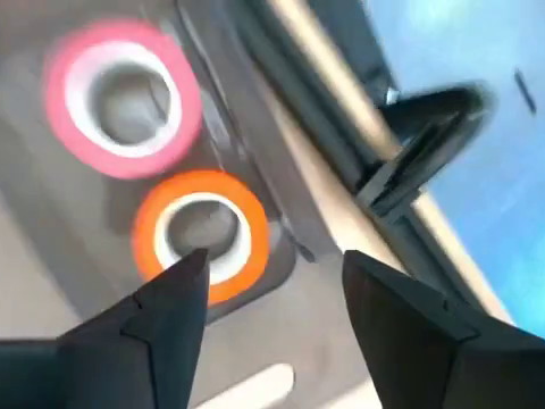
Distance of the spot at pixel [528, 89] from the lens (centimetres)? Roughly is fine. Approx. 120 cm
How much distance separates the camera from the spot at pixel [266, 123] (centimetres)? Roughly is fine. Approx. 19 cm
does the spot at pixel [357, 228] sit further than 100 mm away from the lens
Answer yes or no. Yes
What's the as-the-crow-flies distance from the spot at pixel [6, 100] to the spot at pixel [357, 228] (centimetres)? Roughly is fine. Approx. 19 cm
